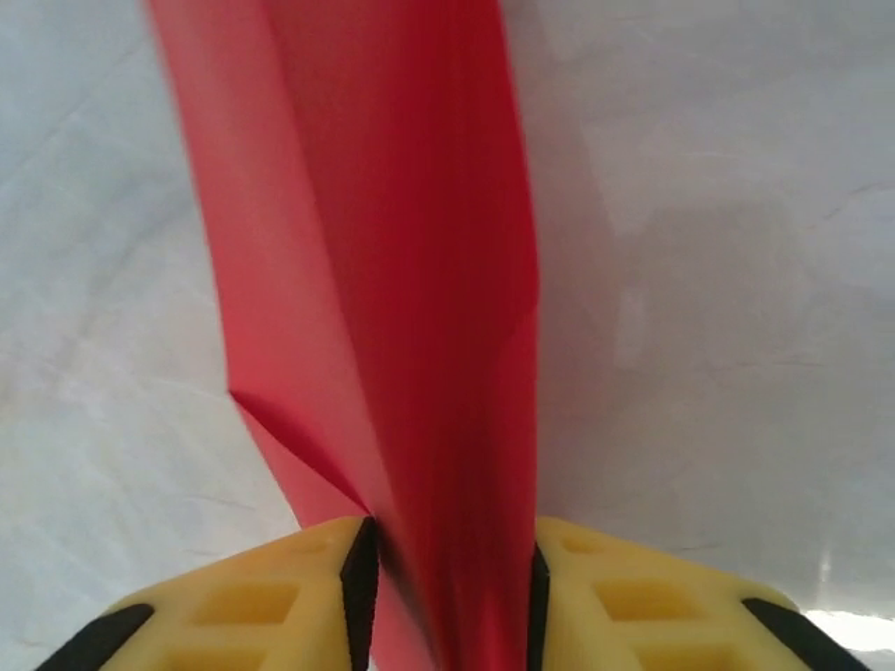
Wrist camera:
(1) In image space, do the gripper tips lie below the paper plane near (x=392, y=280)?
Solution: Yes.
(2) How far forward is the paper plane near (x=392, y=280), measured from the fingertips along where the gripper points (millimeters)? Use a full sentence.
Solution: The approach-axis offset between the TCP and the paper plane near (x=392, y=280) is 32 mm.
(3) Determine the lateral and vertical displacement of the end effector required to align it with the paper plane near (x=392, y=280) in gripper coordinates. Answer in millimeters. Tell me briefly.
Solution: Shift 10 mm to the left and 36 mm up.
